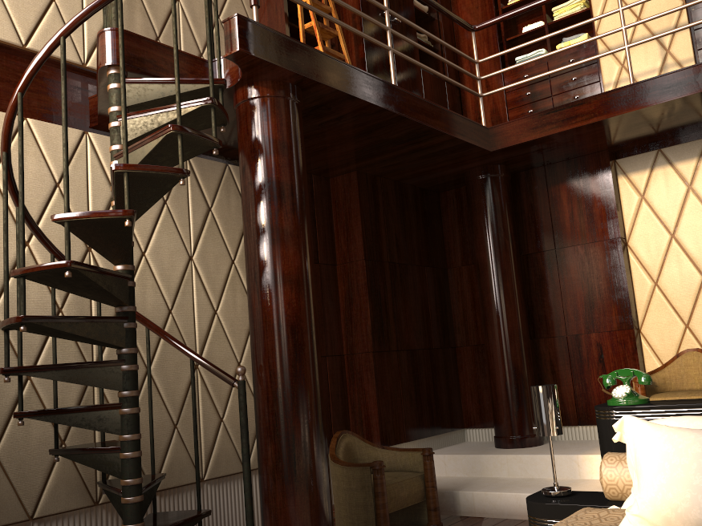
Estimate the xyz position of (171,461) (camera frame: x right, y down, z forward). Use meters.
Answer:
(-0.90, 0.99, 3.57)

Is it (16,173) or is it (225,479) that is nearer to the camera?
(16,173)

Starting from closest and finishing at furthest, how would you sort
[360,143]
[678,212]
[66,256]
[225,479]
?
[66,256]
[225,479]
[360,143]
[678,212]

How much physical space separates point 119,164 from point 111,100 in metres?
0.59

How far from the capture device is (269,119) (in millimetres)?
3208

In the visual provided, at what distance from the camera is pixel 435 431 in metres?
5.01

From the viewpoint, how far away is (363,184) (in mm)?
4818

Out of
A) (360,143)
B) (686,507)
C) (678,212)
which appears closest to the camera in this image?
(686,507)

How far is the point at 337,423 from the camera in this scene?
180 inches

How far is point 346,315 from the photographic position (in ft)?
15.6

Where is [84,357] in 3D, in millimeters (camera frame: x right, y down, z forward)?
(-1230, 435, 3319)

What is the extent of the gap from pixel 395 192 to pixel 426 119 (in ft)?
3.71

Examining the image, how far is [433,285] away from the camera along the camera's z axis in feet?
17.4

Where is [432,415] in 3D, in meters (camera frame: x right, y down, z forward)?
(0.58, 1.08, 5.02)

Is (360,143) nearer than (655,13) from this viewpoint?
Yes

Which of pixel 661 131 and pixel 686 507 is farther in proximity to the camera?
pixel 661 131

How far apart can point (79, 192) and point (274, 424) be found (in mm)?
1471

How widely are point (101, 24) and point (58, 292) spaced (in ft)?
4.66

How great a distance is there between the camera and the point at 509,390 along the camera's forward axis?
4.72 metres

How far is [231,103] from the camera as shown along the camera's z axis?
3466 millimetres

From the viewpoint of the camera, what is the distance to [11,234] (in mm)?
3132

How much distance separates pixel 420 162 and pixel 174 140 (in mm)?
2300

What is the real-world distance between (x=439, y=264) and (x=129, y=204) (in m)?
3.25
